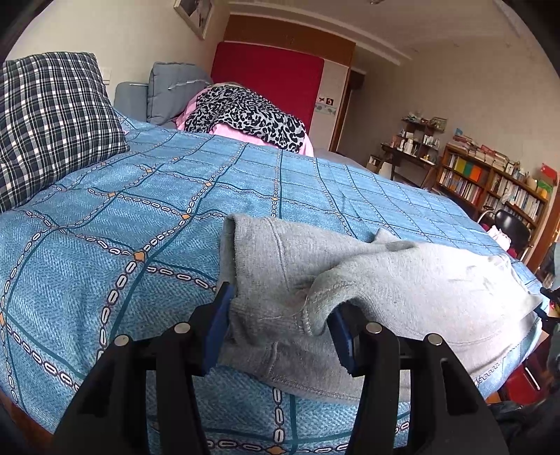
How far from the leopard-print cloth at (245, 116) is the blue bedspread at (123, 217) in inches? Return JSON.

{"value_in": 40}

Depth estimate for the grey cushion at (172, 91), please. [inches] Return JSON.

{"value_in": 41}

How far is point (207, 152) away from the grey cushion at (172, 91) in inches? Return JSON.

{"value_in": 36}

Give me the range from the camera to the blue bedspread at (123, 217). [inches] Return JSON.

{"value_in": 9}

